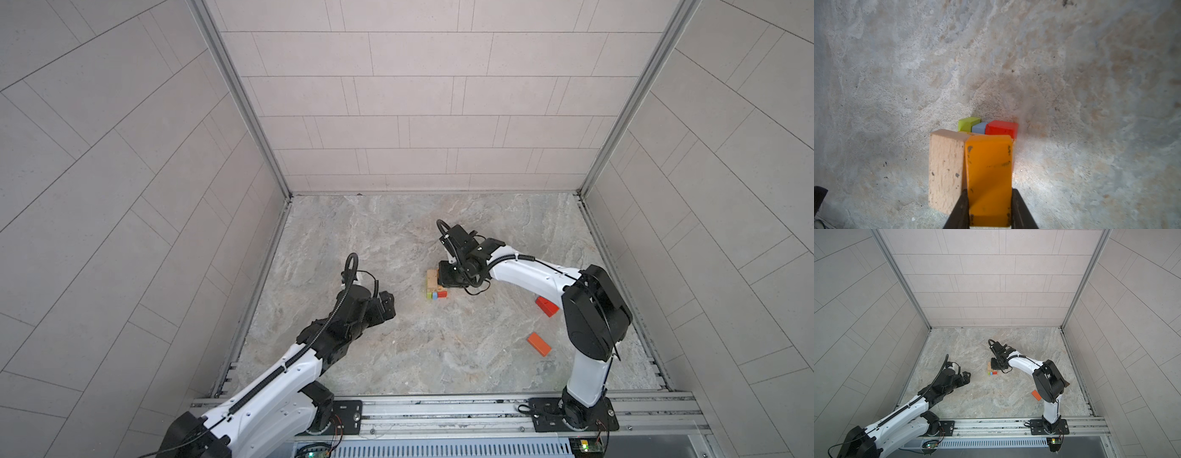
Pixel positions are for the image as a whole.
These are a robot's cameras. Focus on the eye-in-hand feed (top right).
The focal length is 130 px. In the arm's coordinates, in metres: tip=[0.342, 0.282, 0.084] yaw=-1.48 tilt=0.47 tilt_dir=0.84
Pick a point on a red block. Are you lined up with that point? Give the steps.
Red block: at (1001, 129)
Spot straight below the gripper: (989, 197)
Error right in the image ≈ 0.000 m
Error up in the image ≈ 0.041 m
Image right, in the arm's axes = (cos(yaw), sin(yaw)) = (cos(-1.48), sin(-1.48)) = (0.091, -0.996)
Image up, in the arm's axes = (-sin(yaw), cos(yaw)) = (0.996, 0.091)
Move = error right × image right + error up × image up = 0.000 × (0.091, -0.996) + 0.041 × (0.996, 0.091) = (0.041, 0.004) m
Target = tip + move = (0.342, 0.282) + (0.041, 0.004) = (0.383, 0.286) m
Length of the move = √(0.041² + 0.004²) = 0.041 m
Lined up (within 0.02 m)? 0.041 ≥ 0.02, so no
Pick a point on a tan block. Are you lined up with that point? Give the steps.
Tan block: at (946, 170)
Spot straight below the gripper: (989, 197)
Error right in the image ≈ -0.030 m
Error up in the image ≈ 0.019 m
Image right, in the arm's axes = (cos(yaw), sin(yaw)) = (cos(-1.48), sin(-1.48)) = (0.091, -0.996)
Image up, in the arm's axes = (-sin(yaw), cos(yaw)) = (0.996, 0.091)
Move = error right × image right + error up × image up = -0.030 × (0.091, -0.996) + 0.019 × (0.996, 0.091) = (0.016, 0.032) m
Target = tip + move = (0.342, 0.282) + (0.016, 0.032) = (0.358, 0.314) m
Length of the move = √(0.016² + 0.032²) = 0.036 m
Lined up (within 0.02 m)? 0.036 ≥ 0.02, so no
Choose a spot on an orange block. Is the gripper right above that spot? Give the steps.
Orange block: at (988, 174)
Spot straight below the gripper: (989, 197)
Error right in the image ≈ 0.004 m
Error up in the image ≈ 0.023 m
Image right, in the arm's axes = (cos(yaw), sin(yaw)) = (cos(-1.48), sin(-1.48)) = (0.091, -0.996)
Image up, in the arm's axes = (-sin(yaw), cos(yaw)) = (0.996, 0.091)
Move = error right × image right + error up × image up = 0.004 × (0.091, -0.996) + 0.023 × (0.996, 0.091) = (0.023, -0.002) m
Target = tip + move = (0.342, 0.282) + (0.023, -0.002) = (0.365, 0.280) m
Length of the move = √(0.023² + (-0.002)²) = 0.023 m
Lined up (within 0.02 m)? 0.023 ≥ 0.02, so no
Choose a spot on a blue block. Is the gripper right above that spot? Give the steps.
Blue block: at (979, 128)
Spot straight below the gripper: (989, 197)
Error right in the image ≈ -0.023 m
Error up in the image ≈ 0.041 m
Image right, in the arm's axes = (cos(yaw), sin(yaw)) = (cos(-1.48), sin(-1.48)) = (0.091, -0.996)
Image up, in the arm's axes = (-sin(yaw), cos(yaw)) = (0.996, 0.091)
Move = error right × image right + error up × image up = -0.023 × (0.091, -0.996) + 0.041 × (0.996, 0.091) = (0.039, 0.027) m
Target = tip + move = (0.342, 0.282) + (0.039, 0.027) = (0.381, 0.309) m
Length of the move = √(0.039² + 0.027²) = 0.047 m
Lined up (within 0.02 m)? 0.047 ≥ 0.02, so no
